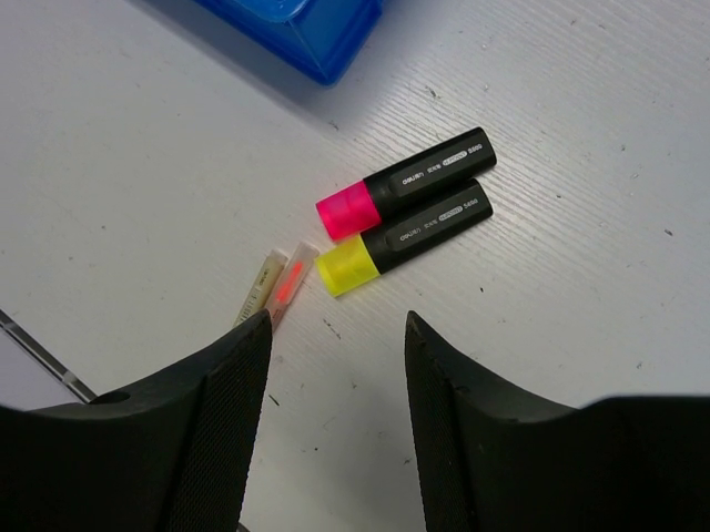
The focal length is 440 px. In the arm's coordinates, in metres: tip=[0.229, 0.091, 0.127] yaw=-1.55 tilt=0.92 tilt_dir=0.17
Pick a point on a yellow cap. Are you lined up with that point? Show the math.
Yellow cap: pixel (346, 266)
Where the gripper would land if lowered straight down: (383, 303)
Gap right in the image ≈ -0.019 m
Gap up in the image ≈ 0.022 m
Image right, in the arm's axes = (cos(yaw), sin(yaw)) = (cos(-1.55), sin(-1.55)) = (0.021, -1.000)
Image up, in the arm's axes = (-sin(yaw), cos(yaw)) = (1.000, 0.021)
Move = gap right * image right + gap up * image up = -0.019 * (0.021, -1.000) + 0.022 * (1.000, 0.021) = (0.022, 0.019) m
Target = tip + move = (0.229, 0.091) + (0.022, 0.019) = (0.251, 0.110) m
Distance to move = sqrt(0.022^2 + 0.019^2) = 0.029 m
Lined up (within 0.02 m)? 0.029 >= 0.02, so no
